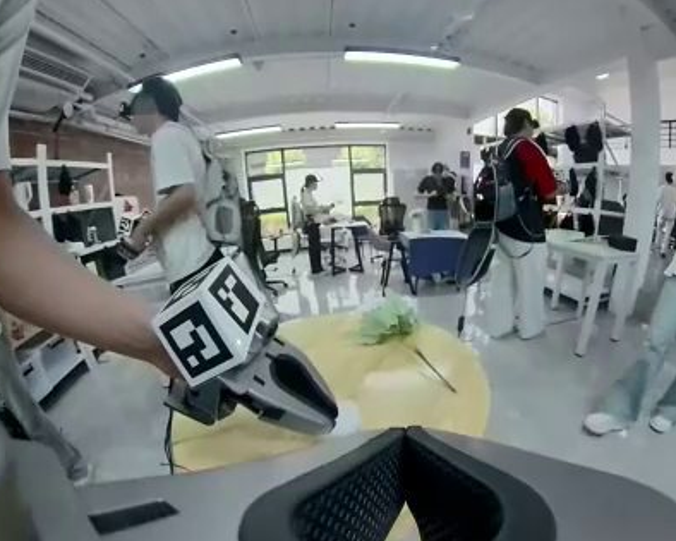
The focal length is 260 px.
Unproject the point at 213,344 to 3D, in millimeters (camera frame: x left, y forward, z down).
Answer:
(99, 201, 55)

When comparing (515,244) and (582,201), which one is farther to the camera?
(582,201)

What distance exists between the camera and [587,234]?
1.624 m

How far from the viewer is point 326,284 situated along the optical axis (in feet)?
12.076

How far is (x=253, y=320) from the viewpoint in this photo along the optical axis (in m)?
0.242

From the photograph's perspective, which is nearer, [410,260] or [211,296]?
[211,296]

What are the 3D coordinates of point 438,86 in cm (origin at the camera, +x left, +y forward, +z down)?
(-134.4, 338.1, -286.3)

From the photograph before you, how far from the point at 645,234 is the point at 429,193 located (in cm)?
263.3

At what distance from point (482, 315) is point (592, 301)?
103.1 centimetres

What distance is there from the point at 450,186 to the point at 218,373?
12.192ft

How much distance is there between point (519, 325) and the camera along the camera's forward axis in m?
1.639

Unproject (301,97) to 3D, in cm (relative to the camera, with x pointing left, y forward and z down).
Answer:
(70.5, 391.5, -273.1)

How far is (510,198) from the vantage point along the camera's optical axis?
1328 mm

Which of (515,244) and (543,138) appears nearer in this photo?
(515,244)

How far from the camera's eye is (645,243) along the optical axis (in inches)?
52.13

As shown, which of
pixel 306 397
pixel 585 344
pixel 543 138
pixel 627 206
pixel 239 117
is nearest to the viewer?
pixel 306 397

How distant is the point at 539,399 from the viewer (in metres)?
1.045

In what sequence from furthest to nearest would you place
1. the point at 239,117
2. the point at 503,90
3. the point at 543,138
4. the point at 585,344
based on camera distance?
the point at 239,117 → the point at 503,90 → the point at 543,138 → the point at 585,344

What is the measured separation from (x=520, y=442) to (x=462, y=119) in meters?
5.114

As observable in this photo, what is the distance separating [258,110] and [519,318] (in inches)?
187.86

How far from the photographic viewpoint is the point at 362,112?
416.4cm

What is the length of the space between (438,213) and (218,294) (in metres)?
3.450

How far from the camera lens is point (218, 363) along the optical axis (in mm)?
202
